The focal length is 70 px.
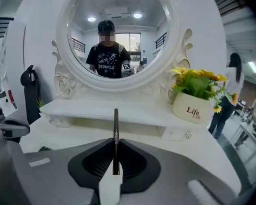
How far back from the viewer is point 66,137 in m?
0.202

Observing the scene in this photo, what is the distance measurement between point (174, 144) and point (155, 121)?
12.9cm

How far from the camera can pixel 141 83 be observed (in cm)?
25.8

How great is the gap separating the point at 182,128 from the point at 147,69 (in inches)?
9.16

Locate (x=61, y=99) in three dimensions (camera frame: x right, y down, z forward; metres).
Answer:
(-0.371, -0.019, 0.306)

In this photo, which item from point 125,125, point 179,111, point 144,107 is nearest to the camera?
point 179,111

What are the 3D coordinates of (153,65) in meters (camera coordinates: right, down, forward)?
(0.091, -0.129, 0.239)

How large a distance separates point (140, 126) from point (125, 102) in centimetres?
11.9

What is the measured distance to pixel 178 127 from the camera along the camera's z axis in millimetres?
204

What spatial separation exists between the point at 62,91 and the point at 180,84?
0.518 meters

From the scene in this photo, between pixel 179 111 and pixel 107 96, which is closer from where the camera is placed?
pixel 179 111

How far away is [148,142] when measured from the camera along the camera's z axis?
9.05 inches

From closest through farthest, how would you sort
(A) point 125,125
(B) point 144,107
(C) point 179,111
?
(C) point 179,111
(B) point 144,107
(A) point 125,125

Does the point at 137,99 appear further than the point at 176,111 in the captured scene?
Yes

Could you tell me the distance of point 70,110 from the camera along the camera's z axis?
0.222 m

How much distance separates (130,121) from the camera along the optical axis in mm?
204

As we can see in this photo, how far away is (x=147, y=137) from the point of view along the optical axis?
0.818 feet

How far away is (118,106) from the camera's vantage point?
0.271 m

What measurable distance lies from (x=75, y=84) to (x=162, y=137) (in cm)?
42.7

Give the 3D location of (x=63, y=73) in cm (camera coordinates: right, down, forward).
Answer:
(-30.5, -14.7, 25.1)

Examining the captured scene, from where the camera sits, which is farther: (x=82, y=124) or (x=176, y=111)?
(x=82, y=124)

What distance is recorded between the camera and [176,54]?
21.3 cm

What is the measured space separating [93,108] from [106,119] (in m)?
0.078
